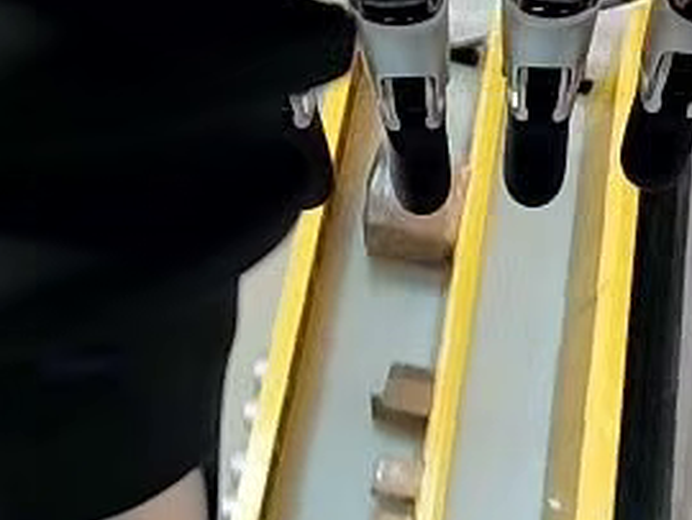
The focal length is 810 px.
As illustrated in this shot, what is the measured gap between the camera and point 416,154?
177 millimetres

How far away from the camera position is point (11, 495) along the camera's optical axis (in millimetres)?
80

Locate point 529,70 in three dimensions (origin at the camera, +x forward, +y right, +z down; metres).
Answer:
(0.157, 0.036, -0.037)

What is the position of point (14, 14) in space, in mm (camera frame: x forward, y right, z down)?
(57, -20, -15)

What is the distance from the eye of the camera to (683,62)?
0.14 metres

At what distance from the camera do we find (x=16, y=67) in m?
0.06

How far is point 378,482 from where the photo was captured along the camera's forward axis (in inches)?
57.69

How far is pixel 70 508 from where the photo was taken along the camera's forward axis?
0.270ft

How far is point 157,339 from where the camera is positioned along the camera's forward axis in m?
0.07

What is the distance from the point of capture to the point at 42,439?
0.250 feet

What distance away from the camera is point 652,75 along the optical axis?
0.478 ft
